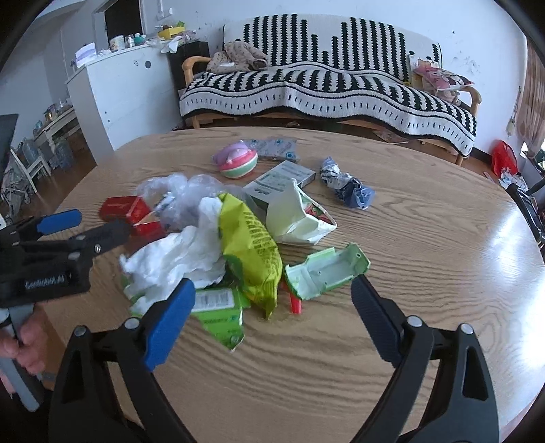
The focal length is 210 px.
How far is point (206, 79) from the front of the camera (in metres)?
0.91

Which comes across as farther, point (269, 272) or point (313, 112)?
point (313, 112)

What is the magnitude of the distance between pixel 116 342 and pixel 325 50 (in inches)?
60.98

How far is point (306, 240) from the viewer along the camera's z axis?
19.1 centimetres

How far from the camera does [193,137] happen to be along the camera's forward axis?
436mm

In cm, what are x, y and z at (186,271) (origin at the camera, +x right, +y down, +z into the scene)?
(-7.2, 3.9, 16.0)

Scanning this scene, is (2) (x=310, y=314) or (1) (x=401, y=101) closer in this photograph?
(2) (x=310, y=314)

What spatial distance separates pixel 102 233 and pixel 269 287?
12.1 centimetres

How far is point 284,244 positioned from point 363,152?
0.814 feet

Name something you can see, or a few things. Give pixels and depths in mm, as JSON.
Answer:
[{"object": "yellow-green snack bag", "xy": [250, 252], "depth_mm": 138}, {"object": "flat carton", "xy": [280, 178], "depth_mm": 278}, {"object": "blister pack", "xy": [276, 148], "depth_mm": 319}, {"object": "torn white bag", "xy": [293, 217], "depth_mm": 174}, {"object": "red strip", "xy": [294, 303], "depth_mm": 171}, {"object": "flat green wrapper", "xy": [221, 314], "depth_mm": 152}]

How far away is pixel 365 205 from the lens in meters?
0.23

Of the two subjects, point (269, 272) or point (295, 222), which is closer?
point (269, 272)

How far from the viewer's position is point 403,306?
0.16m

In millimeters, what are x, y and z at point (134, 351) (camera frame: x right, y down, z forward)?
(-49, 45, 51)

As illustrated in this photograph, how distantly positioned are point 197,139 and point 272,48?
1.19 meters

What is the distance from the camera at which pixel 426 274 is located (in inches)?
7.08

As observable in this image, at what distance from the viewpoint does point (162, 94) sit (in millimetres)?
1227

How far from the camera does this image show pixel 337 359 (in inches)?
5.52
